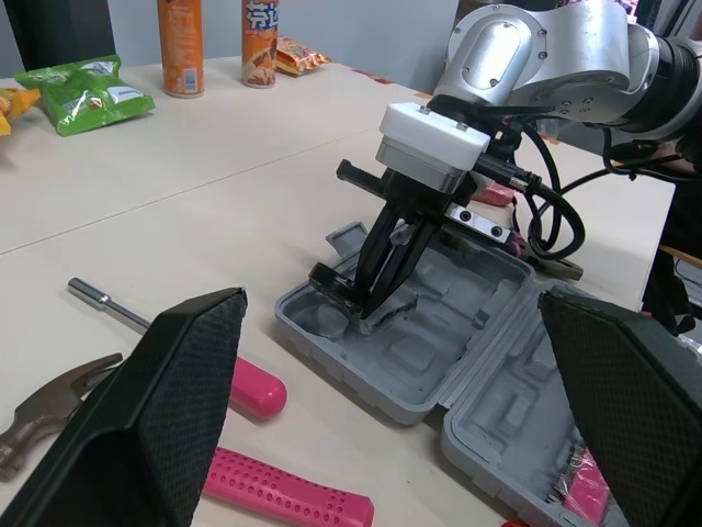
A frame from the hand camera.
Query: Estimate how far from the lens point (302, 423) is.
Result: Somewhere near 0.237 meters.
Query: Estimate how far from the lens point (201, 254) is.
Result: Somewhere near 0.342 meters.
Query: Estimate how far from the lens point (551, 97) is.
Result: Somewhere near 0.259 meters.
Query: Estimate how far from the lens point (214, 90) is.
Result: Somewhere near 0.669 meters.
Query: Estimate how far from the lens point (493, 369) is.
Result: Somewhere near 0.276 meters.
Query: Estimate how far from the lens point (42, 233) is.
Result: Somewhere near 0.342 meters.
